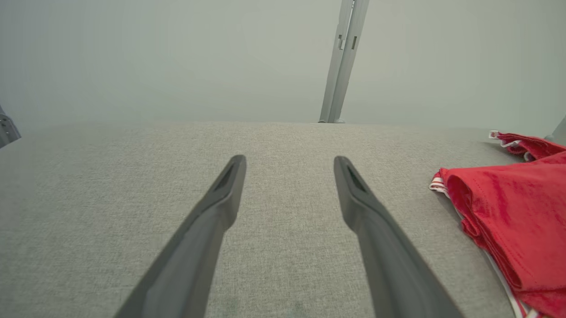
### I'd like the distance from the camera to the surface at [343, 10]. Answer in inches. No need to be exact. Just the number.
23

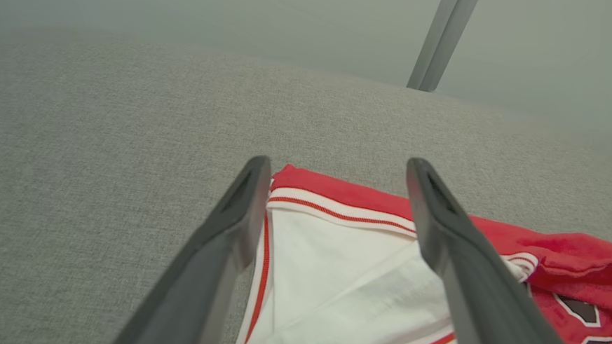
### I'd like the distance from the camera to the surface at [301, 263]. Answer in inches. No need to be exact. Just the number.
8

